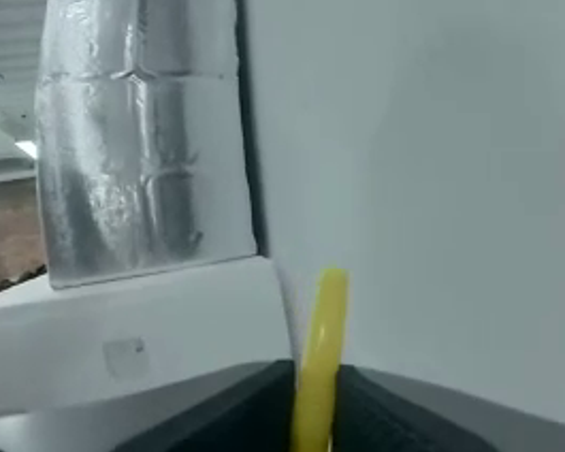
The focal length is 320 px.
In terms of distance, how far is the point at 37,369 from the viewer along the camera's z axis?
1.259 feet

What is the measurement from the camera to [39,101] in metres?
0.459

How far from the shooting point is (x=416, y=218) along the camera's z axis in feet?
0.886

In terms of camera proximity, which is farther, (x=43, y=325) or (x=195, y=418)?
(x=43, y=325)

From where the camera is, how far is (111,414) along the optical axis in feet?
0.227

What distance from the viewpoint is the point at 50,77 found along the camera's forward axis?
1.520 feet

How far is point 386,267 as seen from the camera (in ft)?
1.024

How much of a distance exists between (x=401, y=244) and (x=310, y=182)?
0.177m

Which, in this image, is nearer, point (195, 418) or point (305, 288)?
point (195, 418)

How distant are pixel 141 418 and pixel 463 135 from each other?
0.833 feet

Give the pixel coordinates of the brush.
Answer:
(314,386)

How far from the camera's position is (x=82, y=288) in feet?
1.481

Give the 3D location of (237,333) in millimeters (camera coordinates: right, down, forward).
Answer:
(-70, 165, 486)

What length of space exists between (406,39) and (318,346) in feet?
0.900

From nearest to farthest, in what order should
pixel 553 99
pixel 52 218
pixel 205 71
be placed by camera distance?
pixel 553 99 < pixel 52 218 < pixel 205 71

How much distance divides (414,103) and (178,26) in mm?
501

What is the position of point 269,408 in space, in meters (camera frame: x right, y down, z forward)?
(-0.005, 0.058, 0.096)

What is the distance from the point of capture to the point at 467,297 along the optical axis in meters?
0.228
